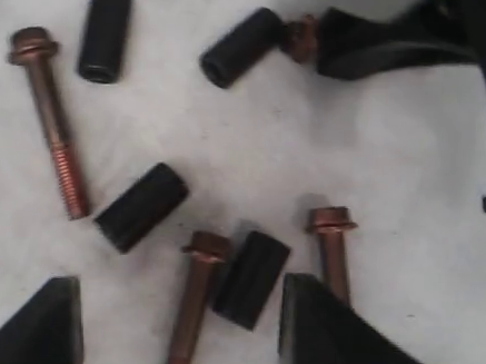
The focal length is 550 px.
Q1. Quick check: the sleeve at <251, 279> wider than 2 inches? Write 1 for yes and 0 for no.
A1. 0

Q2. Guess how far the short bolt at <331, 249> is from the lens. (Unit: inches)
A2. 8.4 inches.

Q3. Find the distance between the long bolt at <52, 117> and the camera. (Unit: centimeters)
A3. 20.5 centimeters.

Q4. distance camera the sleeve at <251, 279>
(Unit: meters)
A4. 0.202 meters.

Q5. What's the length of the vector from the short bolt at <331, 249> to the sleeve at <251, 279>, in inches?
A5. 1.4 inches.

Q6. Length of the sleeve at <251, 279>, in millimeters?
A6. 34 millimeters.

